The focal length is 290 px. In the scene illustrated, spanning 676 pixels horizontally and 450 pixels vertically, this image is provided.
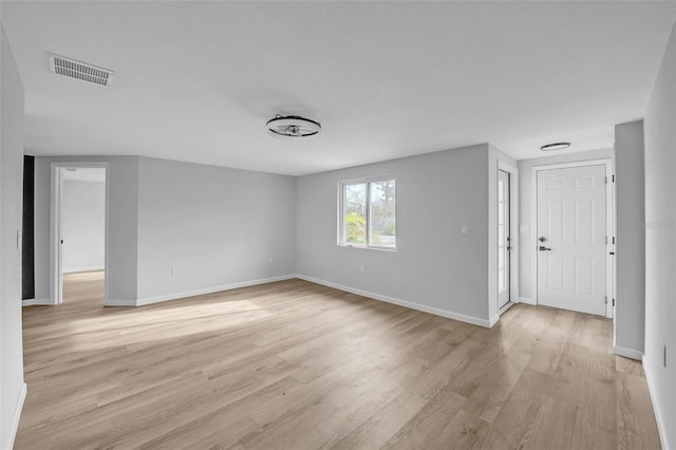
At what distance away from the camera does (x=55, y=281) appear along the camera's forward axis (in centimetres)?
450

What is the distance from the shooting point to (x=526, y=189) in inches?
178

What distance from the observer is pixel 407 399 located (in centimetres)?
217

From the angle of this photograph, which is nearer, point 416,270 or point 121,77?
point 121,77

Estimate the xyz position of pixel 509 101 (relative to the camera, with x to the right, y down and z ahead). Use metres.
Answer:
(1.39, -1.00, 2.36)

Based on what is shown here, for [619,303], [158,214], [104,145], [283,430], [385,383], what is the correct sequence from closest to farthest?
[283,430] < [385,383] < [619,303] < [104,145] < [158,214]

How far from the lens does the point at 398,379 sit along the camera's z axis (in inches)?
95.9

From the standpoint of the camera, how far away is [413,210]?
14.4 ft

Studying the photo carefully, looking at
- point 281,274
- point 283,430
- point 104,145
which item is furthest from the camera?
point 281,274

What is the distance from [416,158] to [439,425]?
3391 mm

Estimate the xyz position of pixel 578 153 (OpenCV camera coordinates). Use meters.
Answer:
(3.37, -1.00, 4.06)

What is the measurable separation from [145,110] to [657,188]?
4.08 m

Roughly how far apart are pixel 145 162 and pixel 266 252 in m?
2.67

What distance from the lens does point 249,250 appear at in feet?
19.1

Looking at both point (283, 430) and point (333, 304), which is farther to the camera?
point (333, 304)

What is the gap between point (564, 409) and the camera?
81.1 inches

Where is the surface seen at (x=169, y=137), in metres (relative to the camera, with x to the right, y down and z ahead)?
(-2.02, -1.05, 3.48)

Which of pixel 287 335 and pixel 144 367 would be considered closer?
pixel 144 367

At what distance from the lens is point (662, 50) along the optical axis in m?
1.63

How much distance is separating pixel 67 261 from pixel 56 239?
3857mm

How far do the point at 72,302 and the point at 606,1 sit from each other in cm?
674

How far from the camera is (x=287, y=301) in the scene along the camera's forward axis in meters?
4.72

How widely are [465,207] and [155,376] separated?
12.5 feet
